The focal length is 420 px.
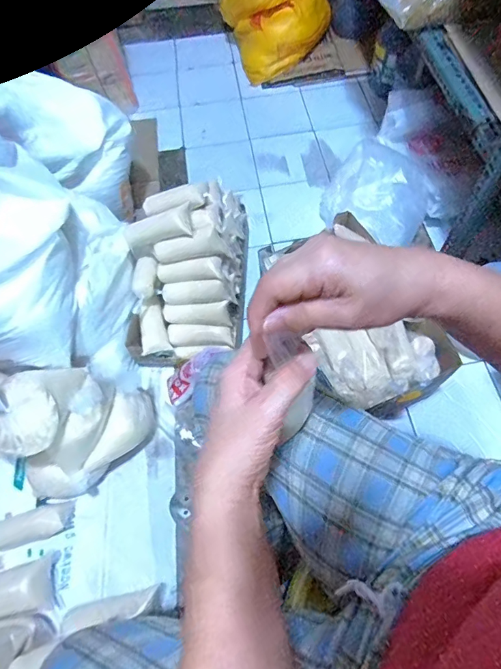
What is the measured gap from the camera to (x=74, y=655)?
47.2 cm

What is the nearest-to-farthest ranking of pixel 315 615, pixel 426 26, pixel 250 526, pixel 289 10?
pixel 250 526 → pixel 315 615 → pixel 426 26 → pixel 289 10

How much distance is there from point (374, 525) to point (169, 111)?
50.27 inches

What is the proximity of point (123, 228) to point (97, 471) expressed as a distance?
0.448 m

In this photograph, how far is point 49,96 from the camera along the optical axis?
32.69 inches

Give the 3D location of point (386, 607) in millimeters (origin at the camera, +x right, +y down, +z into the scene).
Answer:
(103, 202, 332)

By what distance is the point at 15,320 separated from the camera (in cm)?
64.5

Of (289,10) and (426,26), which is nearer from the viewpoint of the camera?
(426,26)

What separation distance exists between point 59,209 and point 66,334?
201 mm

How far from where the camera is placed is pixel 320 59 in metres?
1.283

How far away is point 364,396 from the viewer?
0.719 m

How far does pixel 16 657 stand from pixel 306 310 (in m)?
0.713

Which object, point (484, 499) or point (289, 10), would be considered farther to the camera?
point (289, 10)

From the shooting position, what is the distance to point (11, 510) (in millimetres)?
855

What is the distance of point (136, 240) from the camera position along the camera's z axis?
820 mm

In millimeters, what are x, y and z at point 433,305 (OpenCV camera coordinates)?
(116, -19, 259)

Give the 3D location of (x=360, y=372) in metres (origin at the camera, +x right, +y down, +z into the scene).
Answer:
(0.191, 0.063, 0.723)

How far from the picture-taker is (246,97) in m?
1.290

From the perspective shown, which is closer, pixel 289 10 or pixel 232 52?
pixel 289 10

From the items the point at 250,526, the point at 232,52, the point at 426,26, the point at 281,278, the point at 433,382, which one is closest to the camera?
the point at 281,278

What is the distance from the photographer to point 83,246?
0.766m

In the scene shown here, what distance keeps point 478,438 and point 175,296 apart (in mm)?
673

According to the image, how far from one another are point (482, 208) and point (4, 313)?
2.660ft
